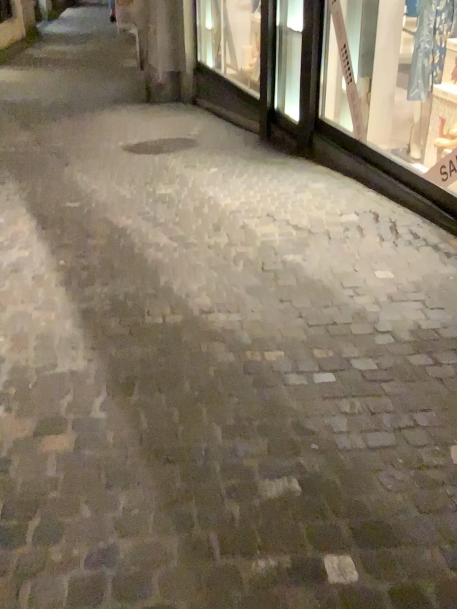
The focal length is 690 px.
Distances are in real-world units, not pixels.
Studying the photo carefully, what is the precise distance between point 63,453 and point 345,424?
2.88 ft

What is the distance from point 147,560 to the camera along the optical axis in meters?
1.65

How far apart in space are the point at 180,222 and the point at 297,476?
2.71m

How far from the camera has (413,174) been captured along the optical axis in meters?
4.53

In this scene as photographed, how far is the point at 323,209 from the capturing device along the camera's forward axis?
178 inches

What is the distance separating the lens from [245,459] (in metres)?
2.01

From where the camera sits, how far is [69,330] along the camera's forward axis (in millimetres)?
2924

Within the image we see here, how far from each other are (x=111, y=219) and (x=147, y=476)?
9.20 feet

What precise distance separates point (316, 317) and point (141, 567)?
62.2 inches

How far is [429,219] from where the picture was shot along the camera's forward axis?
4.25 meters

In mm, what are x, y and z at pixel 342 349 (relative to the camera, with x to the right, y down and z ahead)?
(442, 175, 2668)

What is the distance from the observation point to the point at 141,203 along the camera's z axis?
4.85 meters

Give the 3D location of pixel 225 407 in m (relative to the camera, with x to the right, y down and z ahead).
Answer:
(-0.01, 0.34, 2.28)

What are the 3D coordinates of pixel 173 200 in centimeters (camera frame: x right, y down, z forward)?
(-39, -73, 490)

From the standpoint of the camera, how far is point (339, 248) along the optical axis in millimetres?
3855

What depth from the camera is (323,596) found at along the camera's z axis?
153 cm

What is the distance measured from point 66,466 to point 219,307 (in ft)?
4.18

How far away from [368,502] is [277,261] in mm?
2015
